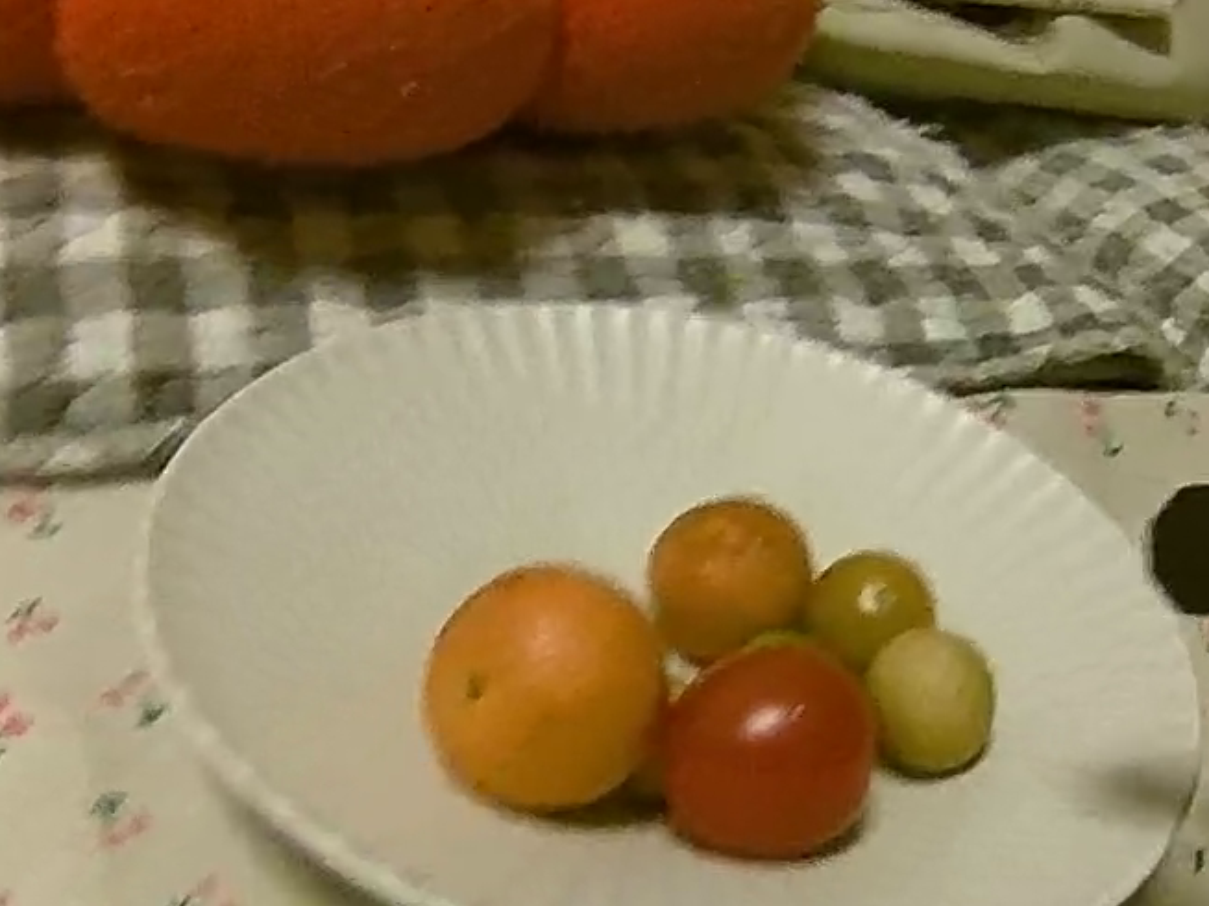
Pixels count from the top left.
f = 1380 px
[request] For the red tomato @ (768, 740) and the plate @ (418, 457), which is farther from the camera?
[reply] The plate is farther.
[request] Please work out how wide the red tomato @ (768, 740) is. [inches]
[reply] Maybe 1.5 inches.
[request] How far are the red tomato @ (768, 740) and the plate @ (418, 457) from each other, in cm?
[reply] The distance is about 12.1 centimeters.
